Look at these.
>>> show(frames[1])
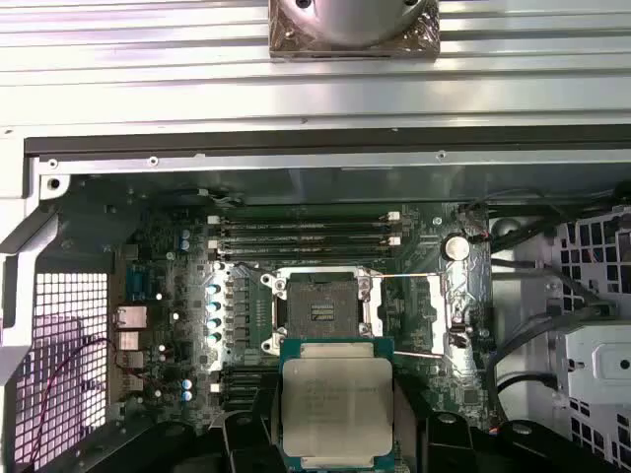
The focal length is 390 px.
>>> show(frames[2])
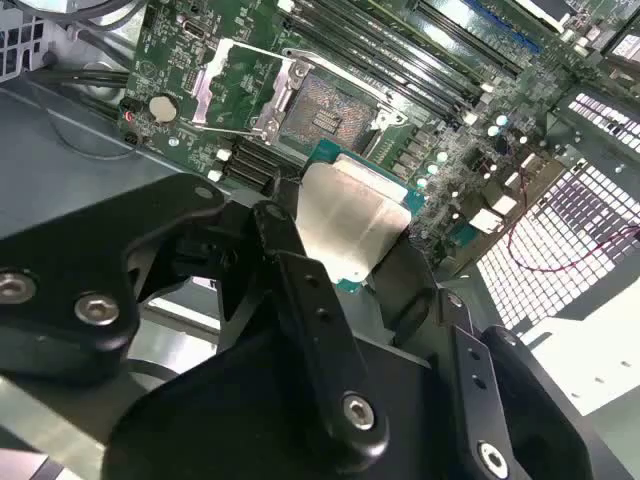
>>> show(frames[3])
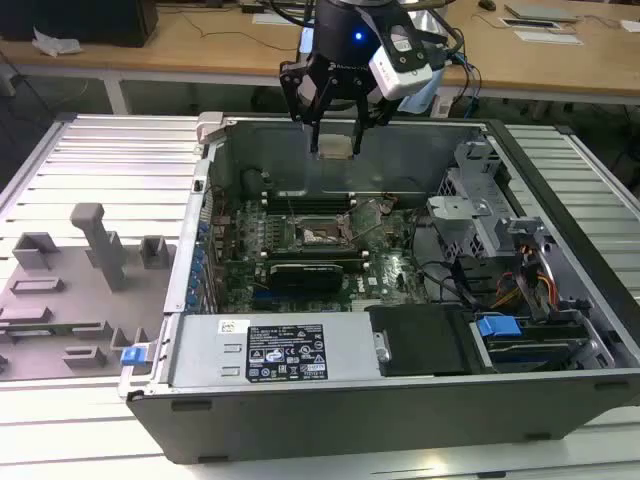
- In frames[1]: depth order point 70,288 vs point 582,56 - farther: point 582,56
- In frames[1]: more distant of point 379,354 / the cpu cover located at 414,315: cpu cover located at 414,315
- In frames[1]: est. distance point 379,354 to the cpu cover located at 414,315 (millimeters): 180
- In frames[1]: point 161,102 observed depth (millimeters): 367
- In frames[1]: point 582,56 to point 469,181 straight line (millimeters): 221
